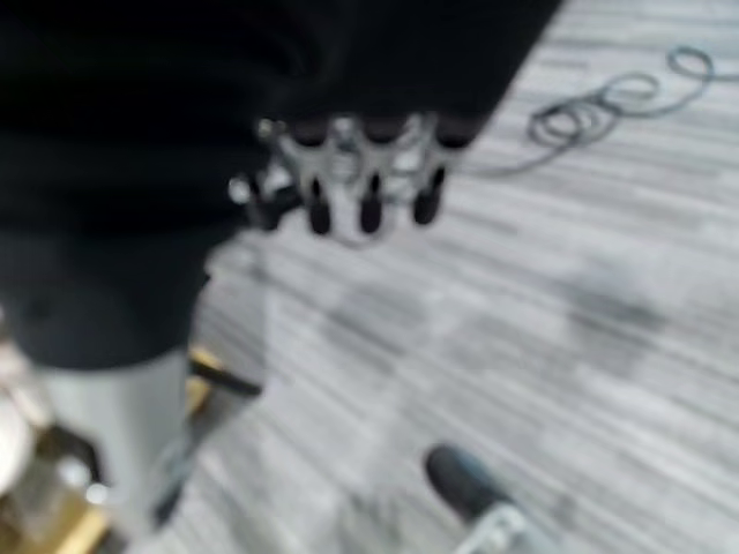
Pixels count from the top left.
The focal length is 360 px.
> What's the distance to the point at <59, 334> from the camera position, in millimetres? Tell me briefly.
The distance between the lens and the point at <59, 334> is 89 mm.
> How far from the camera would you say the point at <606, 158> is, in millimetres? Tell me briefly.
Measured from the camera, the point at <606, 158> is 716 mm away.
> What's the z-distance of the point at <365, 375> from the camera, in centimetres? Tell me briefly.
In this image, the depth of the point at <365, 375> is roughly 65.5 cm.
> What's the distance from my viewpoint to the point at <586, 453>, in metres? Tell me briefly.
Along the camera's viewing axis, the point at <586, 453> is 0.497 m out.
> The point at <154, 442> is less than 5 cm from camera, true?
no
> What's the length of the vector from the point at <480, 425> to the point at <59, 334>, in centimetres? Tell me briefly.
Measured point to point, the point at <480, 425> and the point at <59, 334> are 57.0 cm apart.
